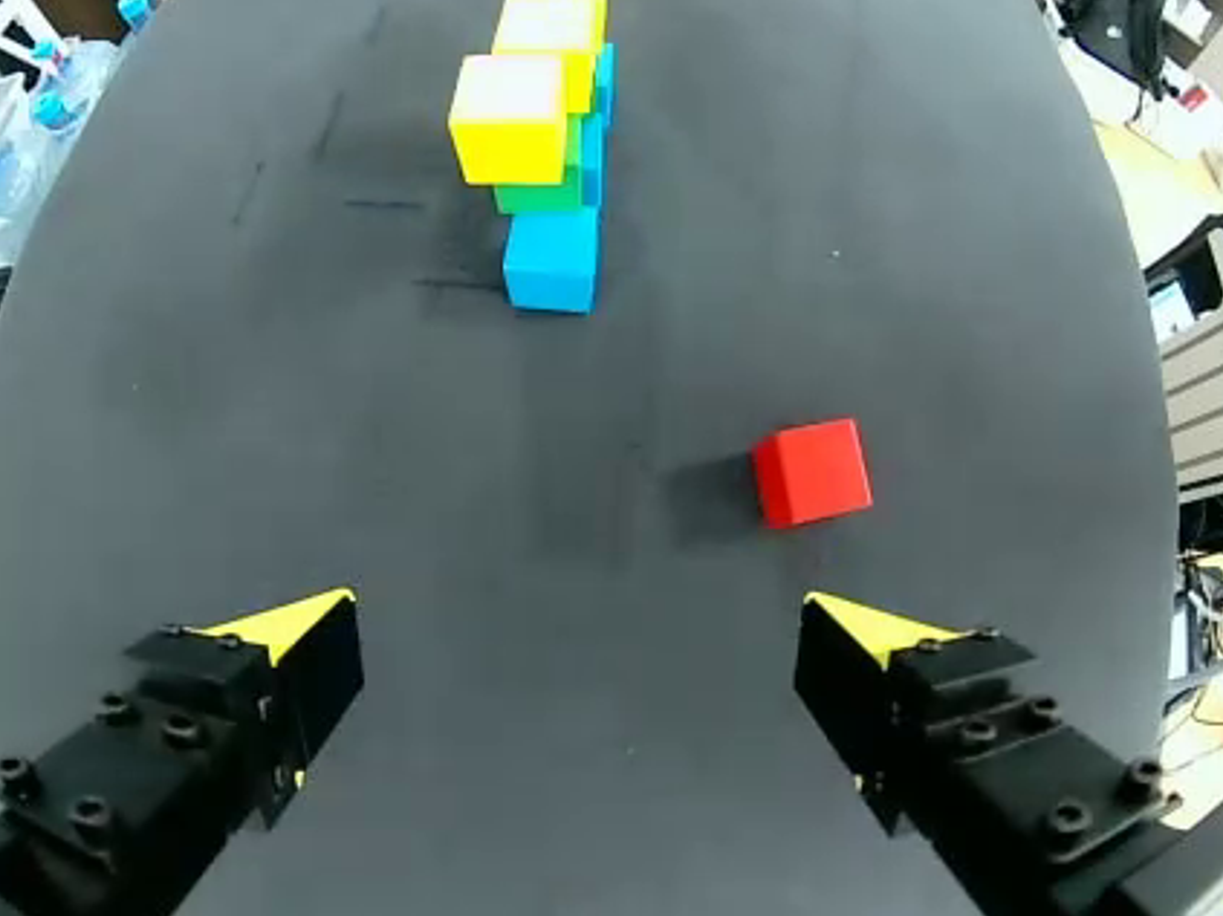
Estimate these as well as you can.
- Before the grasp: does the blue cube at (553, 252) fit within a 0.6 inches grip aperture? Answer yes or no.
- No.
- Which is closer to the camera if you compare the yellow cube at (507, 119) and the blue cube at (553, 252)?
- The yellow cube.
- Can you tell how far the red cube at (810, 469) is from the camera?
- 7.3 inches.
